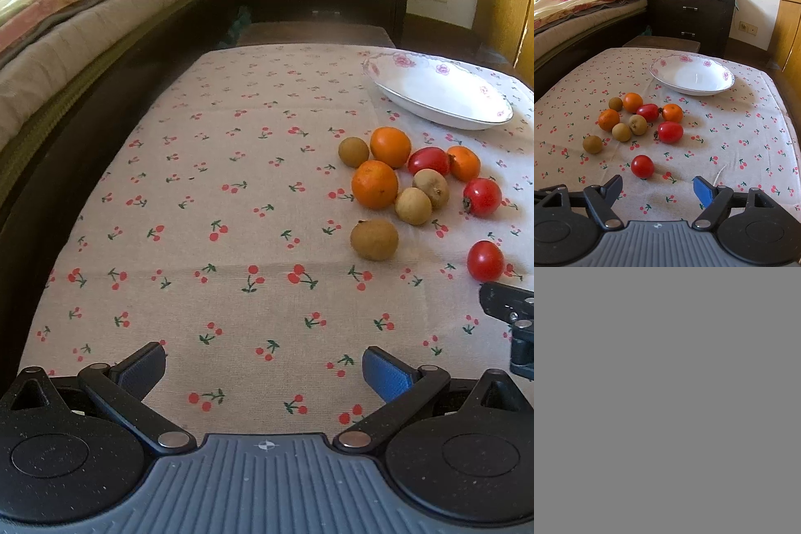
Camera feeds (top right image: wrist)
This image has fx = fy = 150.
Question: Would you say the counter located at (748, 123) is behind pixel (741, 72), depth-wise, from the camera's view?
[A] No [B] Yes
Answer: A

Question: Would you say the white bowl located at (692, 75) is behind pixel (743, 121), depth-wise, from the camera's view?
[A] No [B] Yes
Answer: B

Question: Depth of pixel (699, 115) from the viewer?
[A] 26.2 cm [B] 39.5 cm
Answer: A

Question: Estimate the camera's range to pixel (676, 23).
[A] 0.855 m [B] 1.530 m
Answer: A

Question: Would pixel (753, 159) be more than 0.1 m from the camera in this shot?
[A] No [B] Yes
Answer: B

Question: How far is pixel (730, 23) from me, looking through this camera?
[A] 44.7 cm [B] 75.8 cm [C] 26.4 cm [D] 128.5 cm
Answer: B

